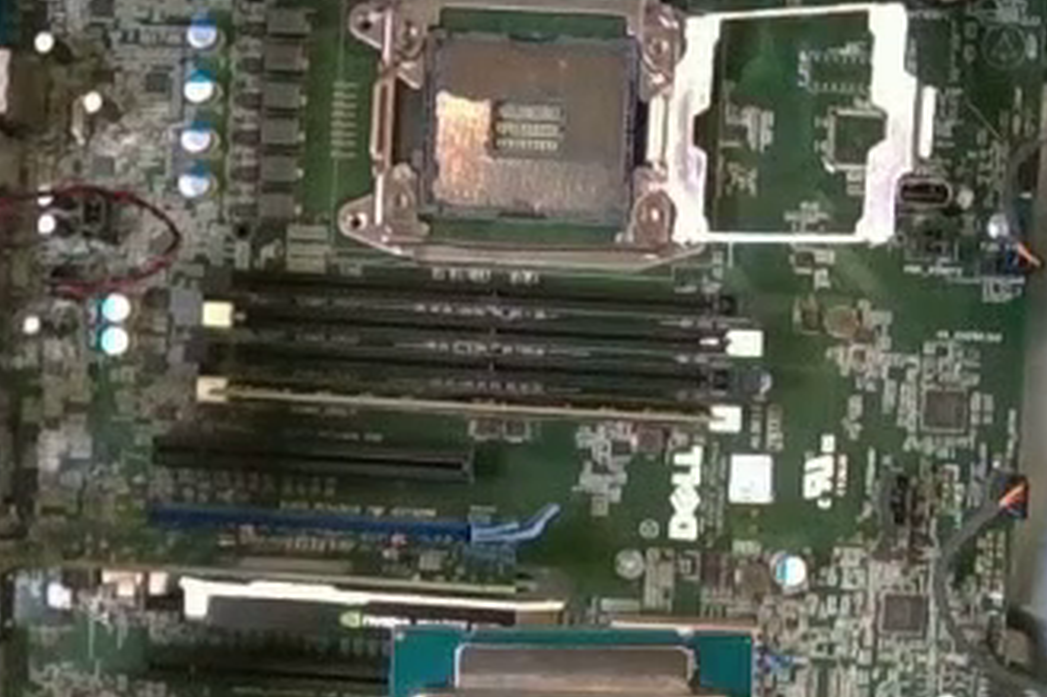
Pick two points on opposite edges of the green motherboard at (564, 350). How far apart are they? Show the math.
Actual span ~ 28.7 cm
Edge pixels: (15, 344), (1021, 356)
Apparent span = sqrt((1021 - 15)**2 + (356 - 344)**2) = 1006 px
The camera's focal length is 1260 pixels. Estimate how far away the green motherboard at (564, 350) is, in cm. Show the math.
Distance from the camera = focal length * actual span / apparent span = 1260 * 28.7 / 1006 = 35.9 cm
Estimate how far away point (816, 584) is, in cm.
35.9
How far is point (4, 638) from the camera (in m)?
0.364
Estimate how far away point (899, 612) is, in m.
0.359
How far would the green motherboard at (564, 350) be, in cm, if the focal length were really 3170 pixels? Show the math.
Distance from the camera = focal length * actual span / apparent span = 3170 * 28.7 / 1006 = 90.4 cm
